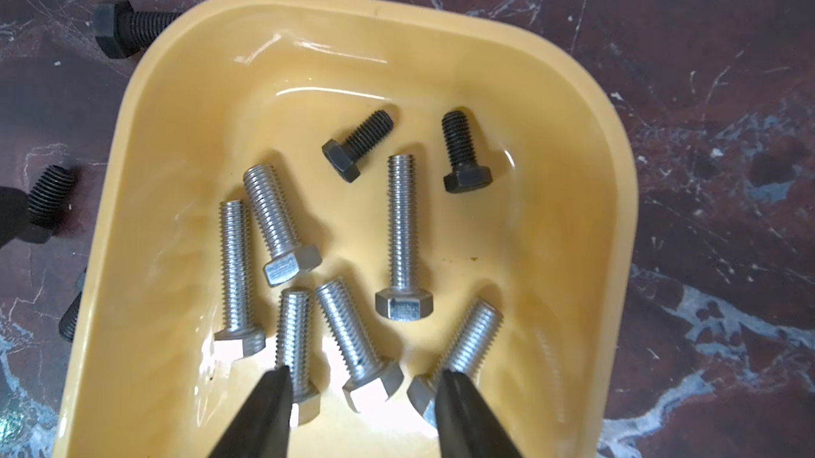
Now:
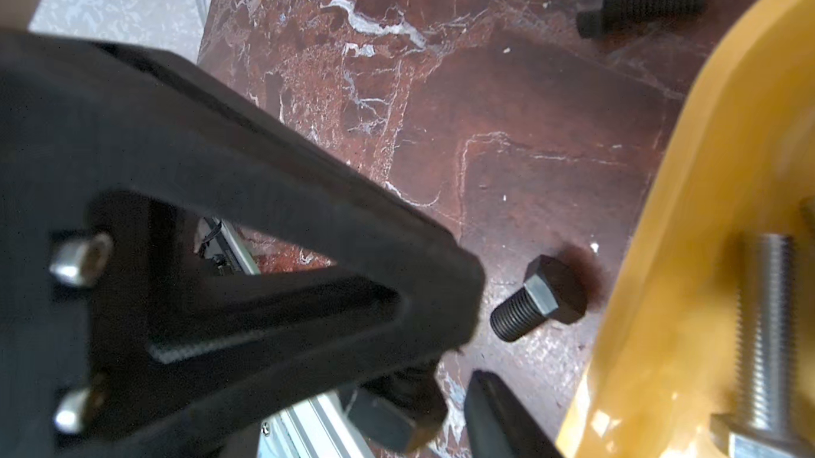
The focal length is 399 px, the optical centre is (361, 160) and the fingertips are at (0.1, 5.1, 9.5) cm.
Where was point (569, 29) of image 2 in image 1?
[100, 50]
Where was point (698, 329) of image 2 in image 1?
[206, 276]
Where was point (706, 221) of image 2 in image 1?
[182, 186]
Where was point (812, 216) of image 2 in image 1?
[244, 182]
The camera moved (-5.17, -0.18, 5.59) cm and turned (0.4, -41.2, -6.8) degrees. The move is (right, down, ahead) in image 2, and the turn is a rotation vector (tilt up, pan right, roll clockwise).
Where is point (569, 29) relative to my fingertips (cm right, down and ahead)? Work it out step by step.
Same point in image 1: (100, 50)
Lens distortion: small
With the camera's turn undone = (100, 50) rotated by (-0.4, 41.2, 6.8) degrees = (429, 59)
Parallax in x = 429 − 569 = -140 px
Pixels from centre = 429 − 361 = 68 px
Depth = (focal length × move right − pixels from centre × move ahead) ÷ parallax = (399 × (-5.17) − 68 × 5.59) ÷ (-140) = (-2062.83 − 380.12) ÷ (-140) = -2442.95 ÷ (-140) = 17.4 cm
Right of the camera ≈ 9.1 cm
Down from the camera ≈ -5.3 cm
From the fingertips = (right, down, depth) − fingertips = (9.1, -5.3, 17.4) − (0.1, 5.1, 9.5) = (9.0, -10.4, 7.9) cm
If I closed now, would that point be between the fingertips? no
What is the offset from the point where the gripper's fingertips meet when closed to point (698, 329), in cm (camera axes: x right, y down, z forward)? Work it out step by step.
Same point in image 1: (206, 276)
Lens distortion: small
With the camera's turn undone = (206, 276) rotated by (-0.4, 41.2, 6.8) degrees = (492, 276)
Parallax in x = 492 − 698 = -206 px
Pixels from centre = 492 − 361 = 131 px
Depth = (focal length × move right − pixels from centre × move ahead) ÷ parallax = (399 × (-5.17) − 131 × 5.59) ÷ (-206) = (-2062.83 − 732.29) ÷ (-206) = -2795.12 ÷ (-206) = 13.6 cm
Right of the camera ≈ 11.6 cm
Down from the camera ≈ 5.4 cm
From the fingertips = (right, down, depth) − fingertips = (11.6, 5.4, 13.6) − (0.1, 5.1, 9.5) = (11.5, 0.3, 4.1) cm
If I closed now, would that point be between the fingertips? no
